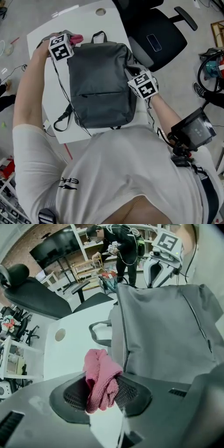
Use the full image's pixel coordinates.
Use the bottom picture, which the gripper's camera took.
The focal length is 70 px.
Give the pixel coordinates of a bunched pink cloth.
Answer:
[100, 375]

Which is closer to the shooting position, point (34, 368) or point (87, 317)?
point (87, 317)

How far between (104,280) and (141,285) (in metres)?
1.00

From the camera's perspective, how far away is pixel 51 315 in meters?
0.24

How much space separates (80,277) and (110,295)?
1.46 meters

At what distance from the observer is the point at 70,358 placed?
20.4 centimetres

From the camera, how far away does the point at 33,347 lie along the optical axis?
1.10 metres

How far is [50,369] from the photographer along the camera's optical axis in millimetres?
190

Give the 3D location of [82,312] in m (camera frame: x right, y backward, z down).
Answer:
(-0.121, -0.276, -0.103)

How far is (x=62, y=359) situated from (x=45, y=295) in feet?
1.10

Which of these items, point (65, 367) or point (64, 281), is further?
point (64, 281)

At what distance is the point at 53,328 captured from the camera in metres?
0.26

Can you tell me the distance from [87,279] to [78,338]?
2149 mm

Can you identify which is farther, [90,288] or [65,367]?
[90,288]

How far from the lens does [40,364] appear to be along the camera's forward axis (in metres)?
0.94

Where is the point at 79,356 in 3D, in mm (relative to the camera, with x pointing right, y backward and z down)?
(-102, -206, 66)

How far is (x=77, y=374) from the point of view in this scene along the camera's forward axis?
0.07m

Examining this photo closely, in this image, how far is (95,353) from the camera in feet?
0.38
